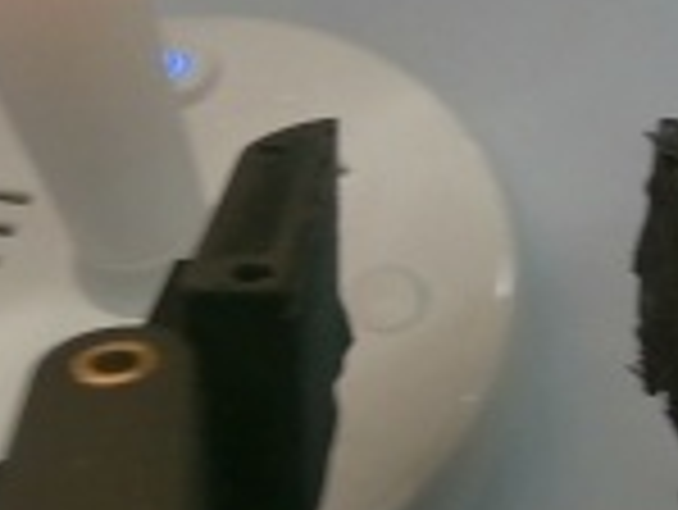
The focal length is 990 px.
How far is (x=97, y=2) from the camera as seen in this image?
0.11 metres

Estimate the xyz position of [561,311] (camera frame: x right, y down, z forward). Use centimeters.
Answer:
(4.1, 1.0, 18.0)

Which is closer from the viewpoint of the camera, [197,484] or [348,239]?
[197,484]

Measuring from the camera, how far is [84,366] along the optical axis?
2.95 inches

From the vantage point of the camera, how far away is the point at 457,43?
0.22 meters

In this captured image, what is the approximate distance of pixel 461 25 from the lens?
22.4 centimetres

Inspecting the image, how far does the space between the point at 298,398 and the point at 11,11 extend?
57 mm

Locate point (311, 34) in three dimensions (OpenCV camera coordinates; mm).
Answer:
(-5, -42, 184)

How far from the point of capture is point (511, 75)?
0.21 meters

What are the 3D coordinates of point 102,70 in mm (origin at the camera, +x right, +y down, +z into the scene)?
(-28, -22, 118)

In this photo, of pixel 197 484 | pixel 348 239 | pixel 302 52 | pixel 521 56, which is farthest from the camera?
pixel 521 56

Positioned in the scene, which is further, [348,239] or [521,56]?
[521,56]

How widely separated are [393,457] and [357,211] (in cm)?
4.1

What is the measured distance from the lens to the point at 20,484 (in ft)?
0.21

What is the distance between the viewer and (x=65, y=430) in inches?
2.69

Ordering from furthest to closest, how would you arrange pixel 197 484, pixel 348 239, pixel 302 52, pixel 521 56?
pixel 521 56, pixel 302 52, pixel 348 239, pixel 197 484

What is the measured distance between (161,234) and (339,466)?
41mm

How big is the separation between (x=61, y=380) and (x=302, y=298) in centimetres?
1.9

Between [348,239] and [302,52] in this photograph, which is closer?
[348,239]

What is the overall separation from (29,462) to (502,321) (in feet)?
0.31

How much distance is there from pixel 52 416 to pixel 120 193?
69mm

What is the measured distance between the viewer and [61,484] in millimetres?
64

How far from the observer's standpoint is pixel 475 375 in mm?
144
